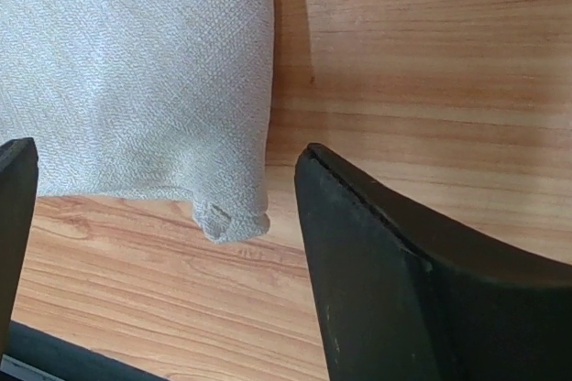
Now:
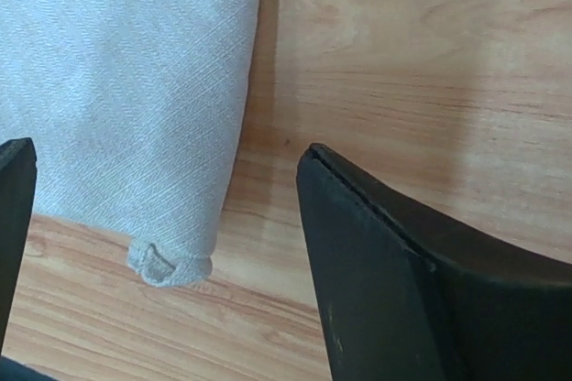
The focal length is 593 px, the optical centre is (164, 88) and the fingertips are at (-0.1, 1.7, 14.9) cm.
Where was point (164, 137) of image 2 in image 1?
[202, 88]
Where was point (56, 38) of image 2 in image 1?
[76, 11]
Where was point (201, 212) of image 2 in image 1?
[250, 170]
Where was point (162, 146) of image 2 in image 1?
[202, 98]
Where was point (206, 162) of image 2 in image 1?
[251, 111]
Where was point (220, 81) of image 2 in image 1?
[255, 14]
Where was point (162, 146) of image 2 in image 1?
[202, 98]
